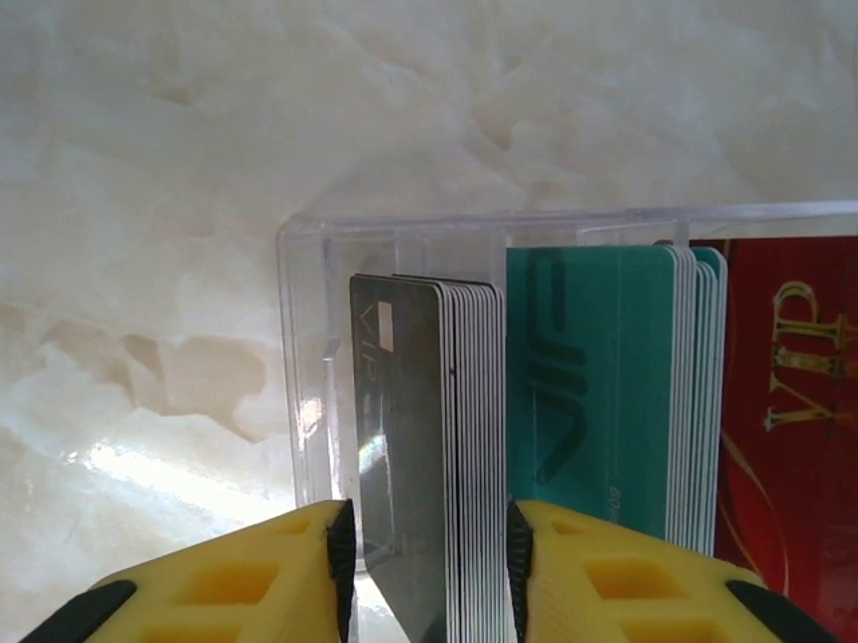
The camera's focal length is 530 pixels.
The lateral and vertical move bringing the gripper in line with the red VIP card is 2.7 in right and 0.1 in up.
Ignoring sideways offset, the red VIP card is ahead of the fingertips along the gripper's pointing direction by 0.3 in.
